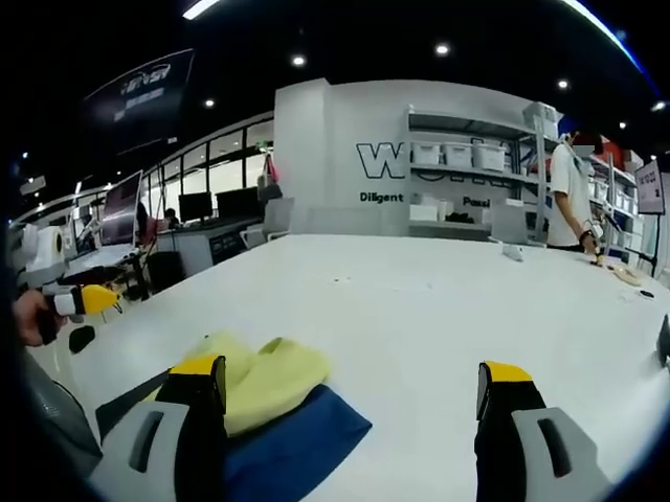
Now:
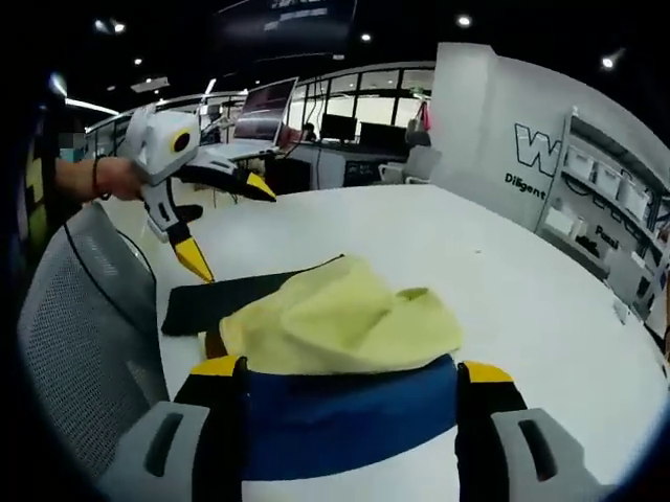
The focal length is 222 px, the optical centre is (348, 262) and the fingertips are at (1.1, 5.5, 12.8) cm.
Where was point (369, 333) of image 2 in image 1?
[234, 393]
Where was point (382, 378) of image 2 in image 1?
[270, 426]
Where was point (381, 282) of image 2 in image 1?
[242, 347]
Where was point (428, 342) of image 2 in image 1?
[294, 381]
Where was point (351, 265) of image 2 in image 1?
[212, 342]
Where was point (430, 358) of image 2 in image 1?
[303, 394]
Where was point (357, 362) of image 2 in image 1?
[233, 423]
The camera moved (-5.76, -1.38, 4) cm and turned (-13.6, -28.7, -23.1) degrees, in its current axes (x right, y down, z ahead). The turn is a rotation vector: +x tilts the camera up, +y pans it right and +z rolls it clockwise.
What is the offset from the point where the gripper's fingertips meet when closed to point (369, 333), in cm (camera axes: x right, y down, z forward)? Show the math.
In image 1: (234, 393)
Lens distortion: too large to triangulate
Depth ≈ 17.0 cm
Right of the camera ≈ 1.7 cm
Down from the camera ≈ 5.7 cm
From the fingertips = (right, down, depth) - fingertips = (1.7, 5.7, 17.0) - (1.1, 5.5, 12.8) = (0.6, 0.2, 4.2) cm
Would the fingertips close on that exact spot? no
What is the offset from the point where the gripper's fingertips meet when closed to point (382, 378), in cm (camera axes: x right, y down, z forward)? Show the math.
In image 1: (270, 426)
Lens distortion: too large to triangulate
Depth ≈ 17.3 cm
Right of the camera ≈ 3.0 cm
Down from the camera ≈ 10.2 cm
From the fingertips = (right, down, depth) - fingertips = (3.0, 10.2, 17.3) - (1.1, 5.5, 12.8) = (1.9, 4.7, 4.5) cm
Would the fingertips close on that exact spot? no
